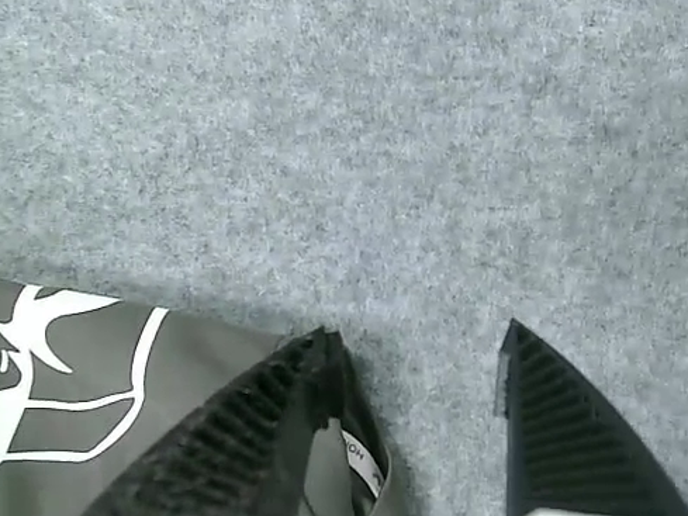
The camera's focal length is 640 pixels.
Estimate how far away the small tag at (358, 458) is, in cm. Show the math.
True span: about 2.2 cm
Endpoints: (345, 441), (382, 487)
Span in pixels = sqrt((382 - 345)^2 + (487 - 441)^2) = 59 px
Distance from the camera = focal length * true span / span in pixels = 640 * 2.2 / 59 = 23.9 cm
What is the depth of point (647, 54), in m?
0.24
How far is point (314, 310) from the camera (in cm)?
25.3
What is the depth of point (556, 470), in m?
0.09
